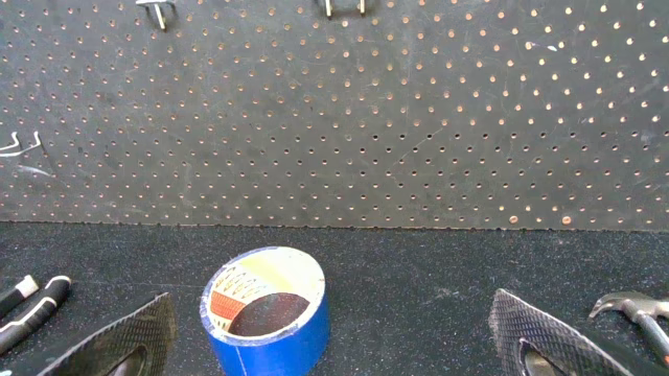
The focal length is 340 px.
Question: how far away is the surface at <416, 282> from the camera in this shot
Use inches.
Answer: The depth is 12.1 in.

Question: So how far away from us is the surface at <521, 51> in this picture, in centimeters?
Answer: About 28.8 cm.

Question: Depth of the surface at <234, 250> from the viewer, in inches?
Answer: It's roughly 14.3 in from the lens.

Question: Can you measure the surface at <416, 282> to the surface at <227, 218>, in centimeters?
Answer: It's about 22.4 cm.

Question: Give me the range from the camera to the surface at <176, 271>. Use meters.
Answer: Close to 0.340 m.

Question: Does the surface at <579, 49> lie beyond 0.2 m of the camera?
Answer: Yep.

